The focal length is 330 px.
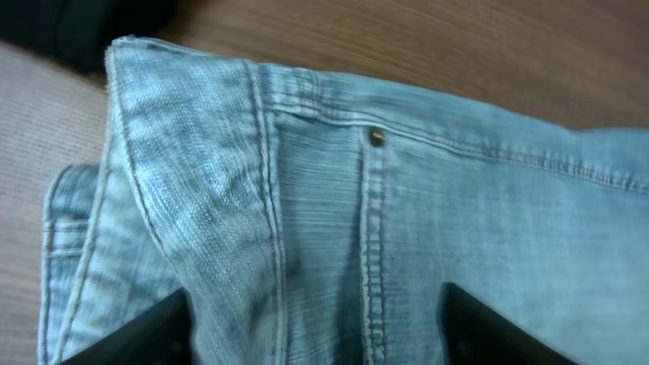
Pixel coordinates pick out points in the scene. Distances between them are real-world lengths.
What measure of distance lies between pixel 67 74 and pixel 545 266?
27.7cm

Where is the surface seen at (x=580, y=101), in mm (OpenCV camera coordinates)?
(185, -59, 236)

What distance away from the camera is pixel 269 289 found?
0.145 m

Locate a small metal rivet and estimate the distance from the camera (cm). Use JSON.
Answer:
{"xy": [377, 136], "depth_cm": 18.0}

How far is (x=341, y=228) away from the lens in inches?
6.55

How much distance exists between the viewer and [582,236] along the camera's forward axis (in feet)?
0.683

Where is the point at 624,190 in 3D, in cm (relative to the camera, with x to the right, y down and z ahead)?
(20.7, 0.4, 22.5)

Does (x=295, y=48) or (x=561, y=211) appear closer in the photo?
(x=295, y=48)

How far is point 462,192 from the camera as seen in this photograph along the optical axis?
0.623 feet

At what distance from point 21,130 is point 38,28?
46mm

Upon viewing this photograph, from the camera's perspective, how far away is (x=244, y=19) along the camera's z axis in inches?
7.16

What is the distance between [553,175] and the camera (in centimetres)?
21.0

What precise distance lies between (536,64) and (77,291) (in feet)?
0.983

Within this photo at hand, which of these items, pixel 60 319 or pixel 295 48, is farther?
pixel 295 48

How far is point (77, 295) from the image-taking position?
13.1 centimetres

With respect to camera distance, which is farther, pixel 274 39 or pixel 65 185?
pixel 274 39

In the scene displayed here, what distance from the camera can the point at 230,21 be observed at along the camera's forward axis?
0.180 metres

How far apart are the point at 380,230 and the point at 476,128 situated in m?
0.092
